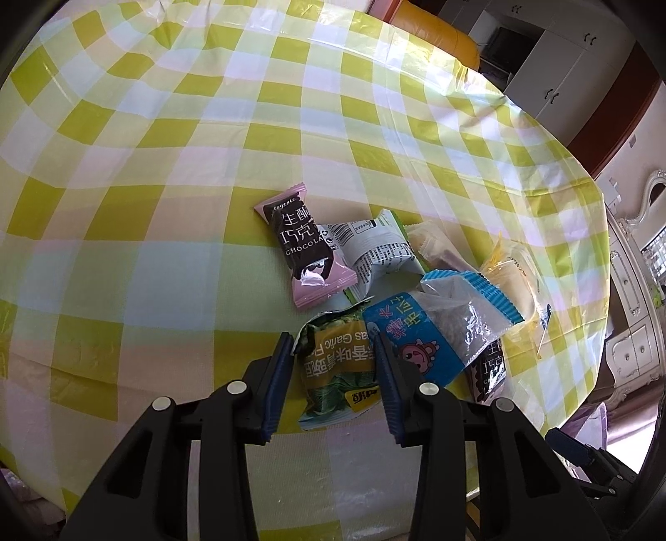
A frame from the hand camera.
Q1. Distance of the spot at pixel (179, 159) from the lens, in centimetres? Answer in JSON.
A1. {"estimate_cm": 18}

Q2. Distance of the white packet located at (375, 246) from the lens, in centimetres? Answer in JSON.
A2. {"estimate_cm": 15}

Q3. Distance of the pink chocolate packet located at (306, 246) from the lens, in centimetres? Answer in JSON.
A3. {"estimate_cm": 15}

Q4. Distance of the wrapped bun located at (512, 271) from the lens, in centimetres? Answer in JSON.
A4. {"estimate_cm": 16}

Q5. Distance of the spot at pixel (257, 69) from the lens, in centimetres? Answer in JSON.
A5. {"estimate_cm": 26}

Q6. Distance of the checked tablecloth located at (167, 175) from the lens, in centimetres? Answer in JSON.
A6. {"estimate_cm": 16}

